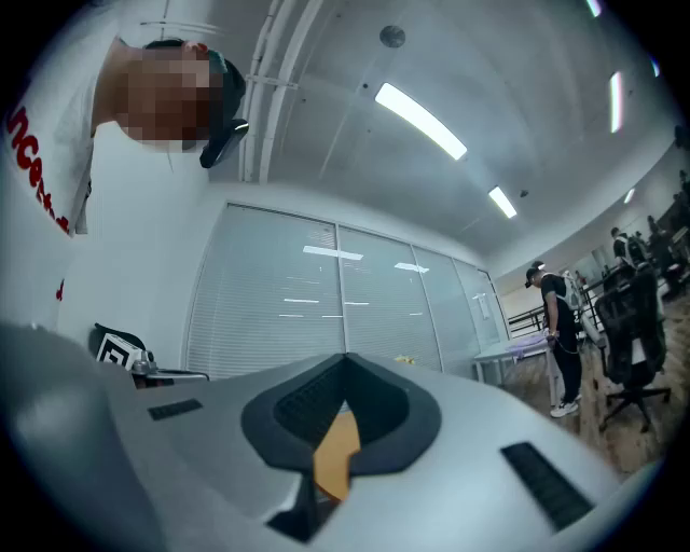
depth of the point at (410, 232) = 2.2m
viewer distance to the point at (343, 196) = 2.0m
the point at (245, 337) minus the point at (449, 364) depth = -0.6m
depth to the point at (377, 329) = 1.3m
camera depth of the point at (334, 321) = 1.2m
